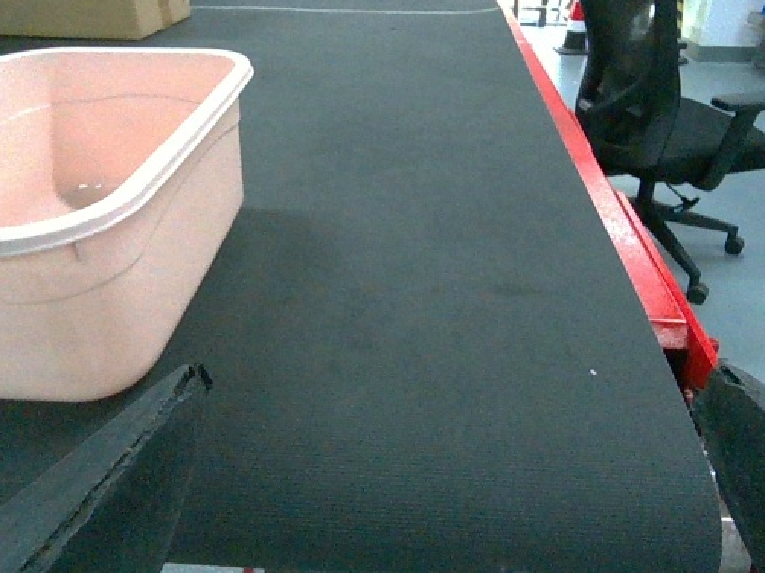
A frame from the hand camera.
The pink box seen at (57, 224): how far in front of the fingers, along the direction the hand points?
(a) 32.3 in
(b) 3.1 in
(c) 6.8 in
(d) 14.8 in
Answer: c
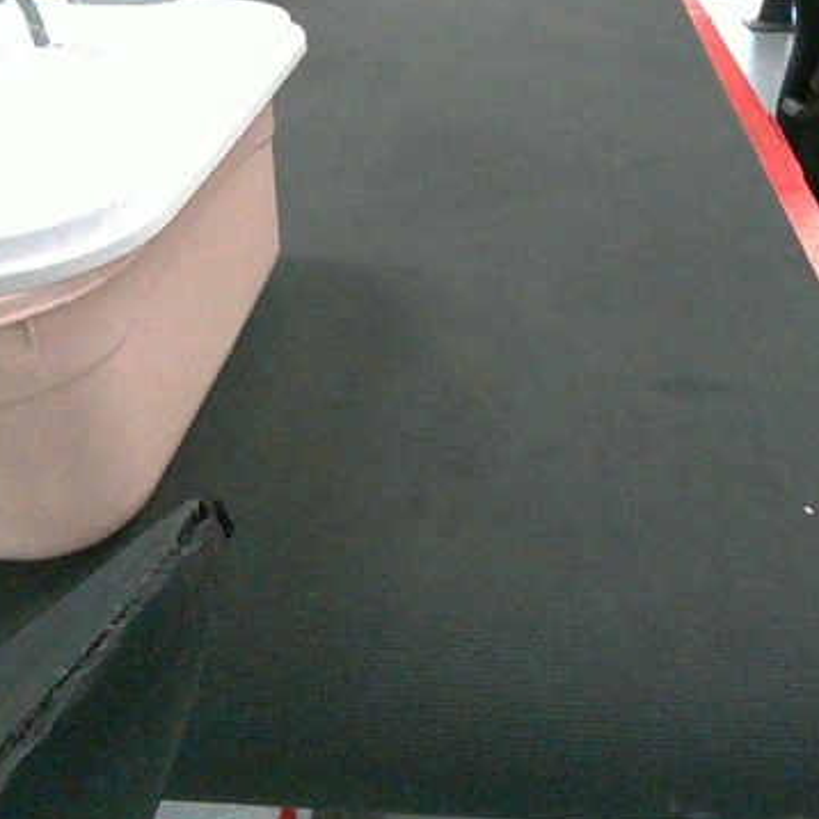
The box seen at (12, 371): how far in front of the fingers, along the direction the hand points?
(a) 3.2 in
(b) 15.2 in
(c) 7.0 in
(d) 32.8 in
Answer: c
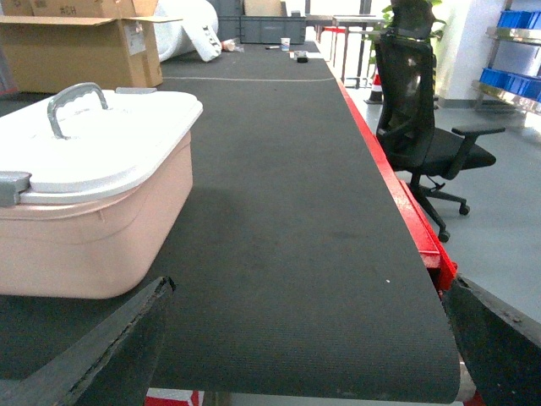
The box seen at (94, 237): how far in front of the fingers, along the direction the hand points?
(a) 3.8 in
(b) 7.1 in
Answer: b
